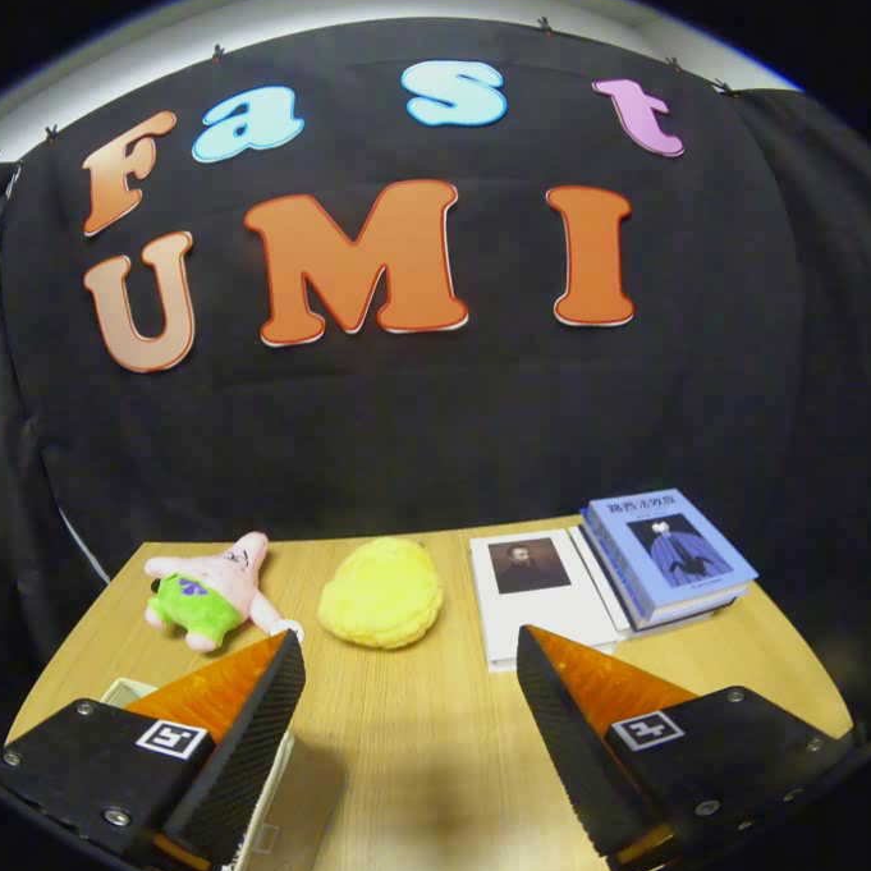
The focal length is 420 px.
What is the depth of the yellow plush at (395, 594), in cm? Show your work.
Actual span ≈ 13.5 cm
Endpoints: (330, 581), (441, 603)
Span in pixels = √((441 − 330)² + (603 − 581)²) = 113 px
Depth = focal length × actual span ÷ span in pixels = 420 × 13.5 ÷ 113 = 50.2 cm
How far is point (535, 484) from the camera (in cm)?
78.3
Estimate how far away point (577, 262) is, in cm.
59.4
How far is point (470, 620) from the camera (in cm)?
51.6
